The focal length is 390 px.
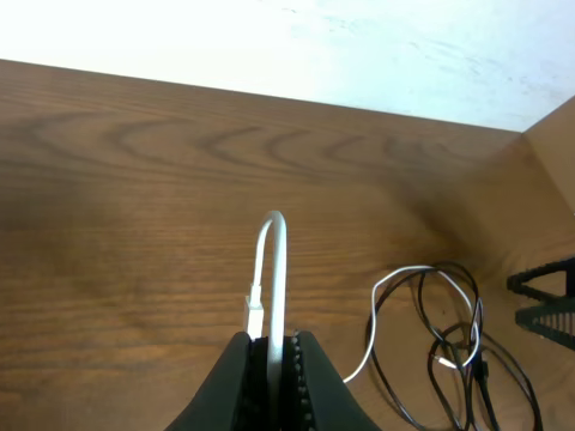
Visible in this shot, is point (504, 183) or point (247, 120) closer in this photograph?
point (247, 120)

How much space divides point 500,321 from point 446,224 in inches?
6.63

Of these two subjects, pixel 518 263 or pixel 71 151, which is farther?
pixel 518 263

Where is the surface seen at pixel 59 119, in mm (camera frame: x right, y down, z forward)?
(-247, -104, 410)

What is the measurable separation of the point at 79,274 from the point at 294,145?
0.338m

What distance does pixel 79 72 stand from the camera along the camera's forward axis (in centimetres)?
45.2

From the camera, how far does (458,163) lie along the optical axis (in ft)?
2.557

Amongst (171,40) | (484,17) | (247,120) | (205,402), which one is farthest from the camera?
(484,17)

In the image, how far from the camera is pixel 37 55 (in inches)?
16.61

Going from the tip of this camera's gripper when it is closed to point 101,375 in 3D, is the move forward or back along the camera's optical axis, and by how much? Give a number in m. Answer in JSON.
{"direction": "forward", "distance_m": 0.221}

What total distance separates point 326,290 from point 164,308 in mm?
194

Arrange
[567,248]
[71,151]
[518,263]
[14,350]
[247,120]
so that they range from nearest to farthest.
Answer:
[14,350] < [71,151] < [247,120] < [518,263] < [567,248]

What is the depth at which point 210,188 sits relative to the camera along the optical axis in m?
0.462

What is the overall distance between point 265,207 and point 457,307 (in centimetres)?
31.9

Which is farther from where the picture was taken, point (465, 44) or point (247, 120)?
point (465, 44)

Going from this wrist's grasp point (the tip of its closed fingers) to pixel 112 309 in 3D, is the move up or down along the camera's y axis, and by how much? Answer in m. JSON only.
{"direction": "down", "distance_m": 0.051}

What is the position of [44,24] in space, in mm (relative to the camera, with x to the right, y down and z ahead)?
(-254, -200, 395)

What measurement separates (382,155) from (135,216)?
429mm

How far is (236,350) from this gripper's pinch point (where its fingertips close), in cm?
1.7

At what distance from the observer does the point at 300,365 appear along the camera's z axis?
76 mm

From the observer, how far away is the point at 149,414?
0.319m

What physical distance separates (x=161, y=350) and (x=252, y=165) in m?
0.259

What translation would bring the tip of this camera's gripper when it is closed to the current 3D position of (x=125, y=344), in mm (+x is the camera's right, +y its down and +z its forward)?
(-139, 79, 241)

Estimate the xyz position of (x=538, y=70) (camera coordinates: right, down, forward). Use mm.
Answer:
(490, -285, 771)

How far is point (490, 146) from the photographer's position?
0.893 metres

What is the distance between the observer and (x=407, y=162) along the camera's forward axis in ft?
2.276

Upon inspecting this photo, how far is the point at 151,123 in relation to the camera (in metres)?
0.467
